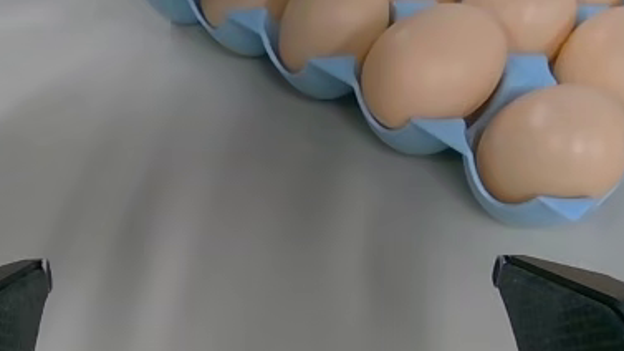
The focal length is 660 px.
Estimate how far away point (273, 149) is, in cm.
25.2
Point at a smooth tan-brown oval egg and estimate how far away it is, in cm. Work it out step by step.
Pixel: (561, 141)
Endpoints: (551, 89), (558, 196)
Size in the image = √((558 − 551)² + (196 − 89)²) = 107 px
Actual size ≈ 3.5 cm
Distance = focal length × actual size ÷ size in the image = 660 × 3.5 ÷ 107 = 21.6 cm
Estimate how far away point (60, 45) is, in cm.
30.7
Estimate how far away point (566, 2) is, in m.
0.23
